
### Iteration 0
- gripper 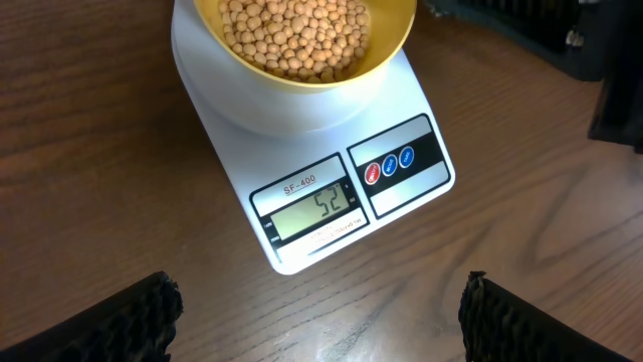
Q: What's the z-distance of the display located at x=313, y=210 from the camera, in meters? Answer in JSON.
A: {"estimate_m": 0.223}
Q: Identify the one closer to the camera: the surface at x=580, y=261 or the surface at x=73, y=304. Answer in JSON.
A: {"estimate": "surface at x=73, y=304"}
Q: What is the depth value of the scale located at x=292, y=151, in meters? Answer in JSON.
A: {"estimate_m": 0.219}

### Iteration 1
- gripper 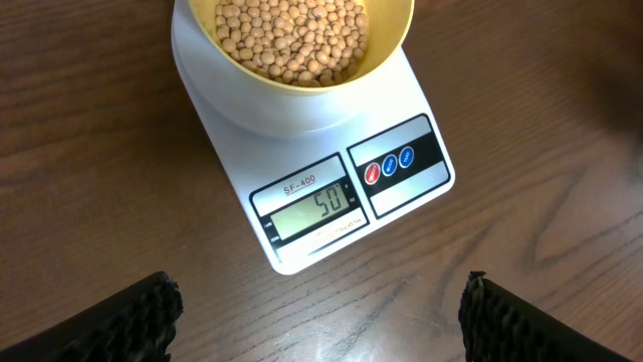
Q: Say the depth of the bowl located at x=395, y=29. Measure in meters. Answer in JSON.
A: {"estimate_m": 0.187}
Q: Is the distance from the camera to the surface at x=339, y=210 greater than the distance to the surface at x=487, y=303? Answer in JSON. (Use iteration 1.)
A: {"estimate": true}
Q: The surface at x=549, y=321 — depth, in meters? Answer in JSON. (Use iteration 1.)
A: {"estimate_m": 0.069}
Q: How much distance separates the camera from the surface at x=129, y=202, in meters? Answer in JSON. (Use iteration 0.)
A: {"estimate_m": 0.218}
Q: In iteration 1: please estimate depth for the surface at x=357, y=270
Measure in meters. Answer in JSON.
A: {"estimate_m": 0.244}
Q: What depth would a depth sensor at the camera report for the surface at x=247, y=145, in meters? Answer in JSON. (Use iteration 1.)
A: {"estimate_m": 0.213}
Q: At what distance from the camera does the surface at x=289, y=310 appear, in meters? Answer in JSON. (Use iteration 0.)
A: {"estimate_m": 0.232}
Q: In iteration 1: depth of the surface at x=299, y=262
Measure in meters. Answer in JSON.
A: {"estimate_m": 0.221}
